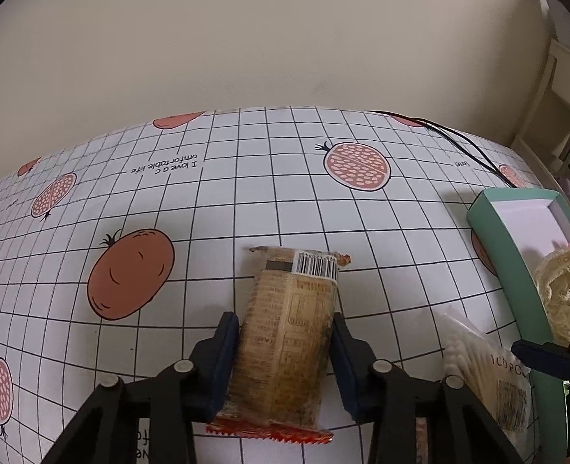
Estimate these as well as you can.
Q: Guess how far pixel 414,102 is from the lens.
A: 0.33 m.
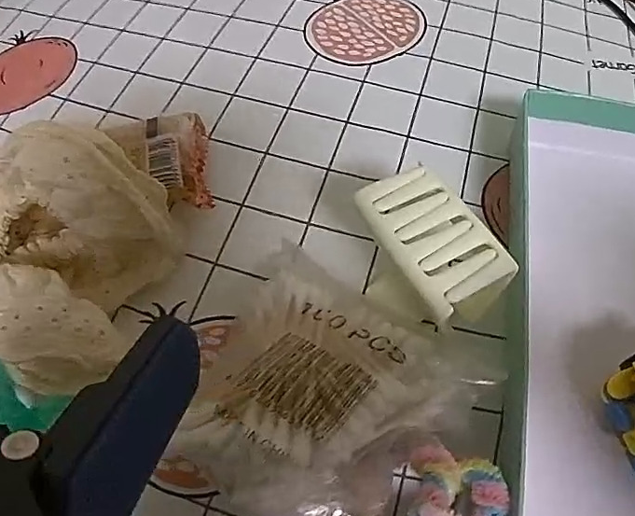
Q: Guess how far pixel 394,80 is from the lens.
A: 0.27 m.
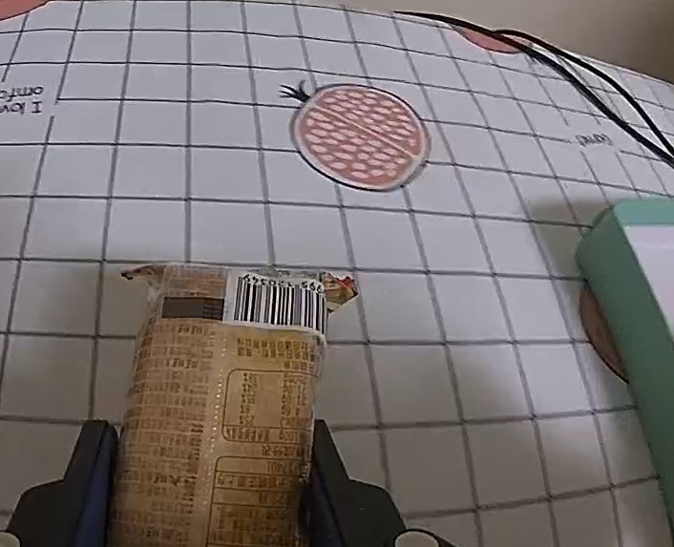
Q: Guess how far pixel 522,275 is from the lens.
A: 0.23 m.
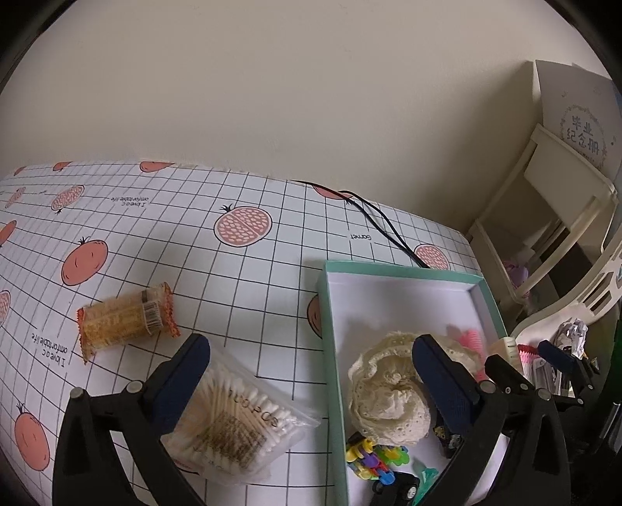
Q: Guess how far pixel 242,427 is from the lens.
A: 0.11 m.
